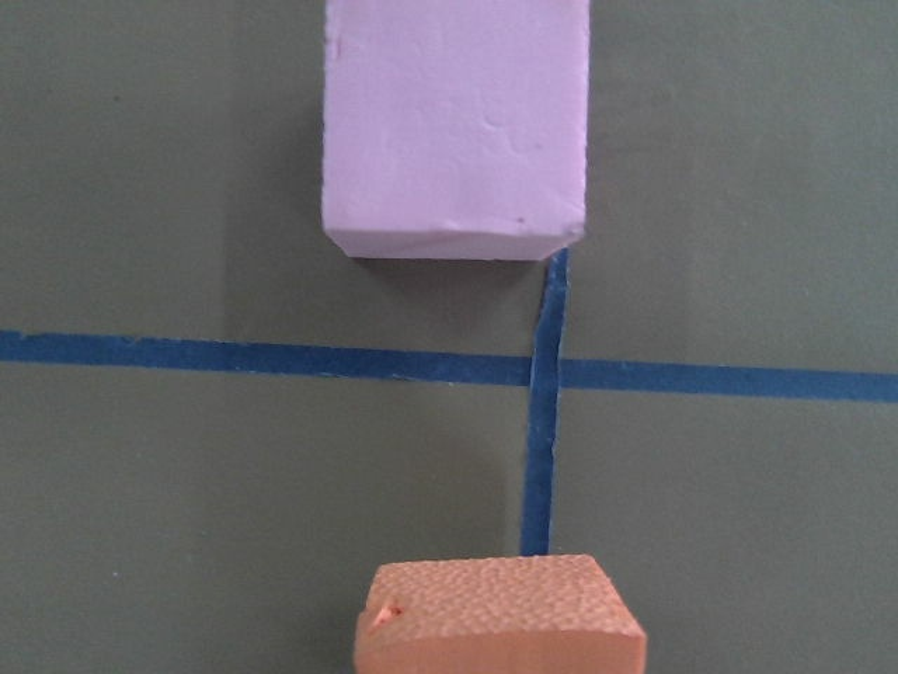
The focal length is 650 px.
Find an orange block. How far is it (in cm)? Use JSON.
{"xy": [550, 614], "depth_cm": 13.2}
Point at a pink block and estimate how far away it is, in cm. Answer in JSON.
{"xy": [456, 97], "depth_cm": 15.4}
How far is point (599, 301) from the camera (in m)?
0.217
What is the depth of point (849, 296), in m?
0.221
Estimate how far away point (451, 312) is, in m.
0.214
